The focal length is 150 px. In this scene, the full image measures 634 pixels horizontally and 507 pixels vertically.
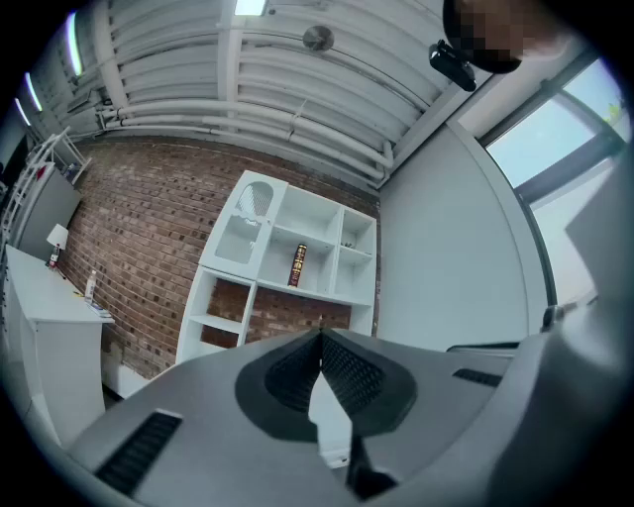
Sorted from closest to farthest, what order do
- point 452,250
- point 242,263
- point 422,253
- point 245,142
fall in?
point 242,263 < point 452,250 < point 422,253 < point 245,142

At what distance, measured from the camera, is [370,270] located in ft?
3.113

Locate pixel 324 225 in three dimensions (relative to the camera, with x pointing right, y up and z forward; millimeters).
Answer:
(61, 228, 1188)

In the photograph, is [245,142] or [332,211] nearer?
[332,211]

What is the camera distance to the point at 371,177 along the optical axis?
57.76 inches

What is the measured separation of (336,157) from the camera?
125.7 centimetres

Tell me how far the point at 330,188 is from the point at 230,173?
0.981 meters

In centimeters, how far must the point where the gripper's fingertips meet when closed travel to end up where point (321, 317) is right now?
100.5

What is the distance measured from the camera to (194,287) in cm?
57.8

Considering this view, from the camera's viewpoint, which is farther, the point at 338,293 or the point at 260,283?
the point at 338,293

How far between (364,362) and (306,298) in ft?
3.334

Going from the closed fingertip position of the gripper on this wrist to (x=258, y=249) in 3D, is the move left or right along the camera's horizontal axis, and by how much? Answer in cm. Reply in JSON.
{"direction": "left", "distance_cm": 30.3}

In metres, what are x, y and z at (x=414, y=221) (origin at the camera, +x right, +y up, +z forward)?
(0.825, 0.273, 1.121)

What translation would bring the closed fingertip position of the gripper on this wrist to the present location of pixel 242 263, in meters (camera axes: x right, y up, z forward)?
(-0.367, 0.003, 0.565)

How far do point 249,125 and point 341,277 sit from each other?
1.581 metres

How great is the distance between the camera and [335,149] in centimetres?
124.1

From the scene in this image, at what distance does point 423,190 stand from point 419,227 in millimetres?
344

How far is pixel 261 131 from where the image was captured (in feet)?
3.596

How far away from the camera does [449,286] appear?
2.402 ft

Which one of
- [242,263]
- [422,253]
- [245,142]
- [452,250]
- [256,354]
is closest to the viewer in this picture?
[256,354]

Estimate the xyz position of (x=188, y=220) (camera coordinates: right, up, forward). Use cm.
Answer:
(-98.4, 25.6, 93.0)

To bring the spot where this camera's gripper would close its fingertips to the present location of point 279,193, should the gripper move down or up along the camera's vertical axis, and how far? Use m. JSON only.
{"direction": "up", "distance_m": 0.420}

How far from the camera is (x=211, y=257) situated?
24.99 inches

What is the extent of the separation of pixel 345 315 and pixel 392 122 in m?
1.915

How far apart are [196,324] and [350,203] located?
5.191 ft

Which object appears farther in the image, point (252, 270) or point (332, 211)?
point (332, 211)

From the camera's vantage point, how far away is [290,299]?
1.002 metres
